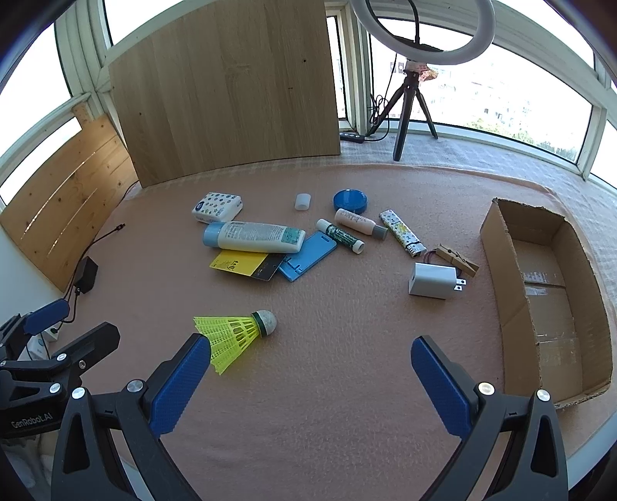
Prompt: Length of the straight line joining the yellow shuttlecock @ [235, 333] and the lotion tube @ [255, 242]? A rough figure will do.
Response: 13 centimetres

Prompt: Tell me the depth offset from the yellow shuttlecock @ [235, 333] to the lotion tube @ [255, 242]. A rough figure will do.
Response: 8 centimetres

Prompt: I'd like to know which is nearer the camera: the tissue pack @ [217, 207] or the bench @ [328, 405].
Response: The bench

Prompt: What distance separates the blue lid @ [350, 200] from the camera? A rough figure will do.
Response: 33 centimetres

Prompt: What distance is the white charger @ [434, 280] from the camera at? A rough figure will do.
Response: 22 centimetres

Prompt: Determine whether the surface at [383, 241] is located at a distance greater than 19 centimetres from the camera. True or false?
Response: True

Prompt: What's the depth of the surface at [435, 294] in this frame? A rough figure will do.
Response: 23 centimetres

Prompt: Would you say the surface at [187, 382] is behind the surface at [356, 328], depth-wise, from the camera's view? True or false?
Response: False

